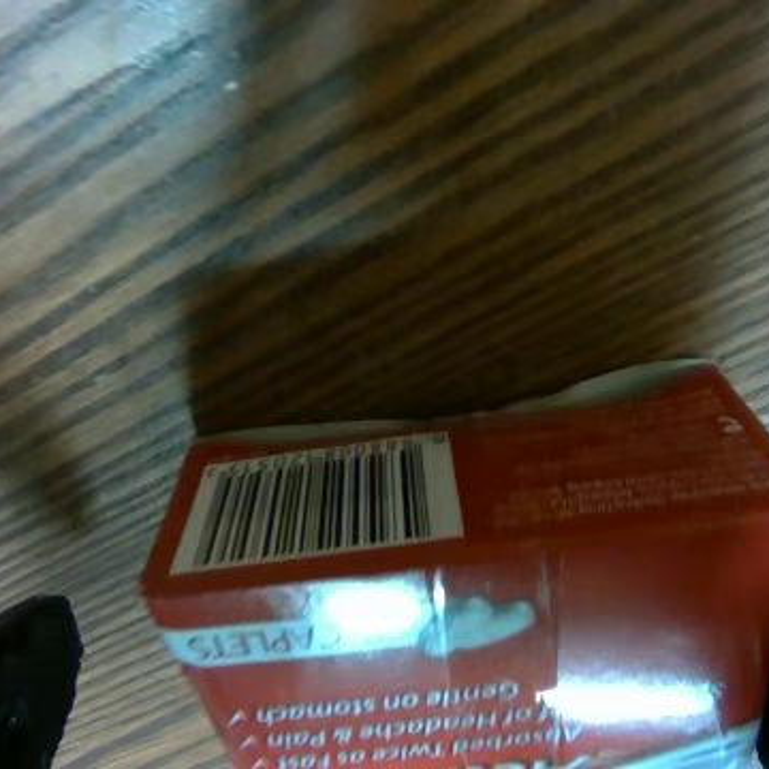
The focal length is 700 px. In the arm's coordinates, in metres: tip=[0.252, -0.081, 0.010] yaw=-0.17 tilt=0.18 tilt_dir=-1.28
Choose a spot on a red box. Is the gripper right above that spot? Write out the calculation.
Red box: pixel (468, 590)
Spot straight below the gripper: (396, 635)
Error right in the image ≈ 0.007 m
Error up in the image ≈ 0.025 m
Image right, in the arm's axes = (cos(yaw), sin(yaw)) = (cos(-0.17), sin(-0.17)) = (0.986, -0.169)
Image up, in the arm's axes = (-sin(yaw), cos(yaw)) = (0.169, 0.986)
Move = error right * image right + error up * image up = 0.007 * (0.986, -0.169) + 0.025 * (0.169, 0.986) = (0.011, 0.023) m
Goal = tip + move = (0.252, -0.081) + (0.011, 0.023) = (0.263, -0.058) m
Length of the move = sqrt(0.011^2 + 0.023^2) = 0.025 m
Lined up (within 0.02 m)? 0.025 >= 0.02, so no
